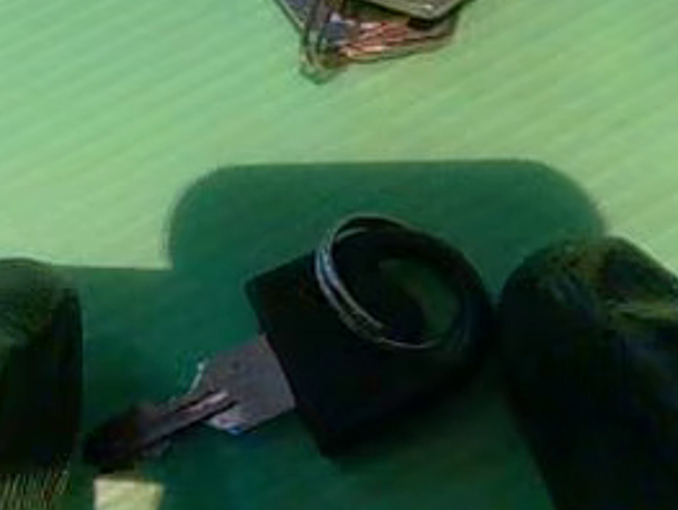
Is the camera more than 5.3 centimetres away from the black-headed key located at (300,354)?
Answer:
Yes.
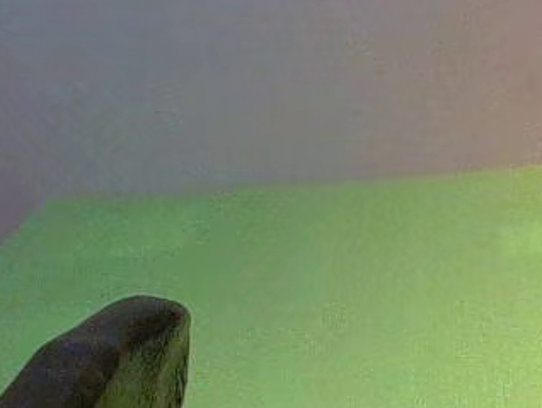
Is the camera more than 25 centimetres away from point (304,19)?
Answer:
Yes.
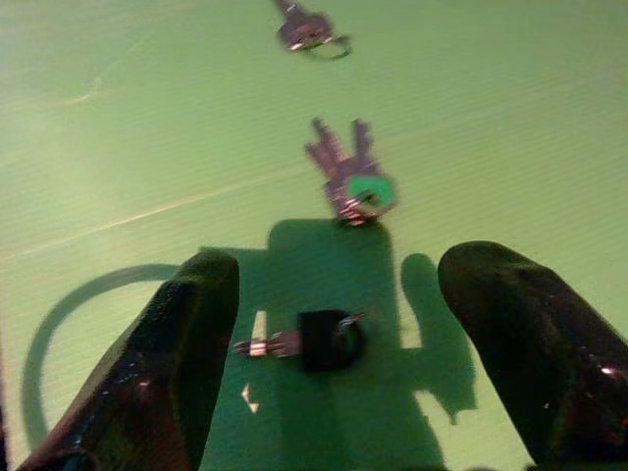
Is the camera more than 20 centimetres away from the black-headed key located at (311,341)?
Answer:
No.
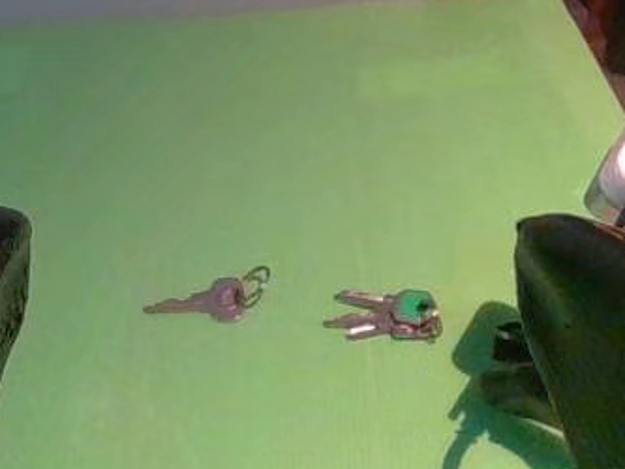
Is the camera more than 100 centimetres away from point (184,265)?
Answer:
No.
